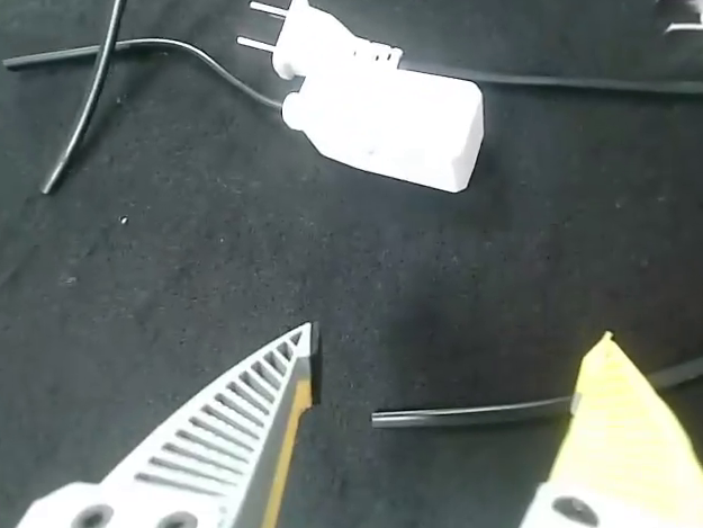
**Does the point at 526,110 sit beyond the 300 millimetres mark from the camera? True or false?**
false

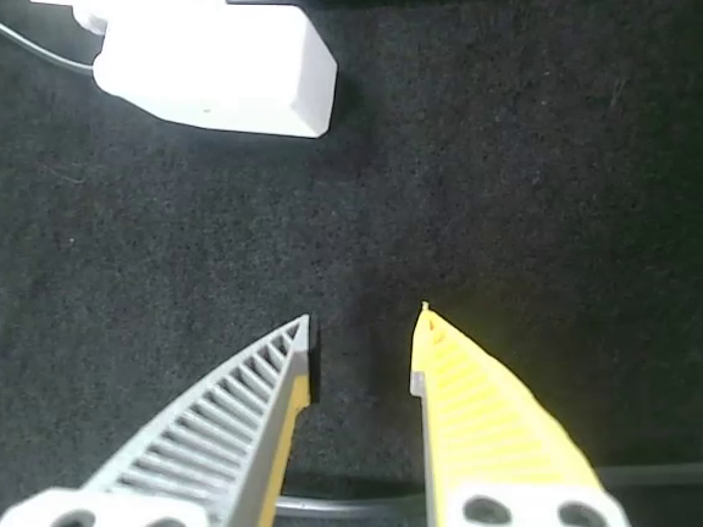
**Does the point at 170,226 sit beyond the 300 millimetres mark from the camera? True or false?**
false

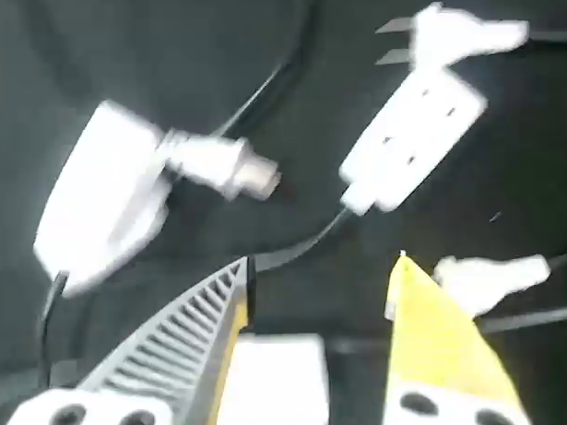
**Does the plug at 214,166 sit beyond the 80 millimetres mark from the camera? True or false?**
true

